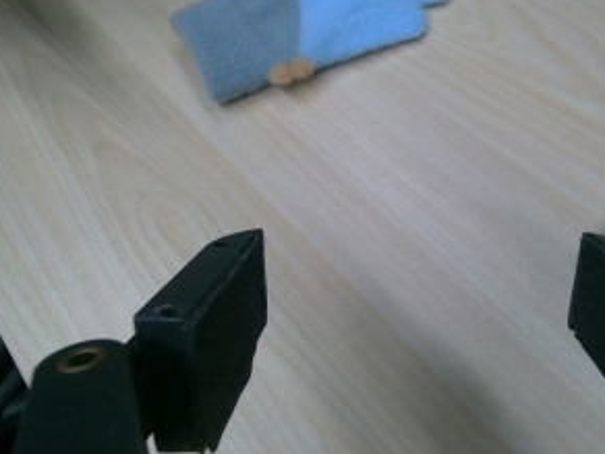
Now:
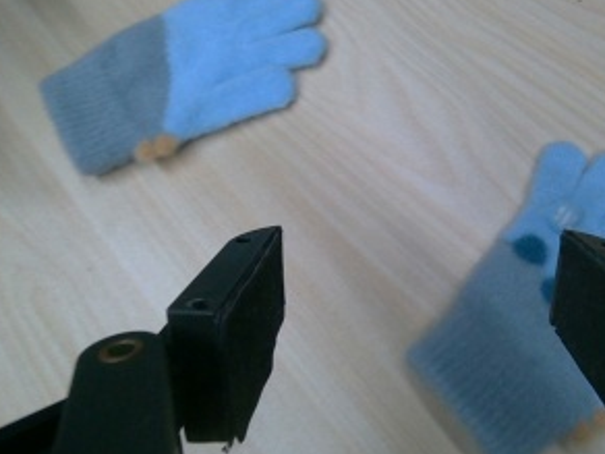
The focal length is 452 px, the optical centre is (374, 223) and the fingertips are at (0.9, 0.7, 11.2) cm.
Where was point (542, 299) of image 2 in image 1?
out of view
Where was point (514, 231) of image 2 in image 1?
out of view
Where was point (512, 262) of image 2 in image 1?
out of view
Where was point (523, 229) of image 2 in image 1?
out of view
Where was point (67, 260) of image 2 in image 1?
[194, 184]
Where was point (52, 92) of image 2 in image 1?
[186, 20]
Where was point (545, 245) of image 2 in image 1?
out of view
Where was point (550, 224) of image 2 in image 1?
out of view
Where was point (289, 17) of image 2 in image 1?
out of view
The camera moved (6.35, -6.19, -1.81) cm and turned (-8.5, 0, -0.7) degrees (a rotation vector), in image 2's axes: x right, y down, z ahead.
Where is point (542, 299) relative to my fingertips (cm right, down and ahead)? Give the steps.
In image 1: out of view, so can't triangulate
Depth by eye ≈ 16.8 cm
Right of the camera = (x − centre x) × depth / focal length = (542 − 374) × 16.8 / 452 = 6.2 cm
Down from the camera = (y − centre y) × depth / focal length = (299 − 223) × 16.8 / 452 = 2.8 cm
From the fingertips = (right, down, depth) − fingertips = (6.2, 2.8, 16.8) − (0.9, 0.7, 11.2) = (5.3, 2.1, 5.6) cm
Between the fingers? no
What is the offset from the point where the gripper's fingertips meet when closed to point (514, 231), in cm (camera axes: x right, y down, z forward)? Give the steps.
In image 1: out of view, so can't triangulate
Depth by eye ≈ 18.1 cm
Right of the camera = (x − centre x) × depth / focal length = (514 − 374) × 18.1 / 452 = 5.6 cm
Down from the camera = (y − centre y) × depth / focal length = (231 − 223) × 18.1 / 452 = 0.3 cm
From the fingertips = (right, down, depth) − fingertips = (5.6, 0.3, 18.1) − (0.9, 0.7, 11.2) = (4.7, -0.4, 6.9) cm
Between the fingers? no
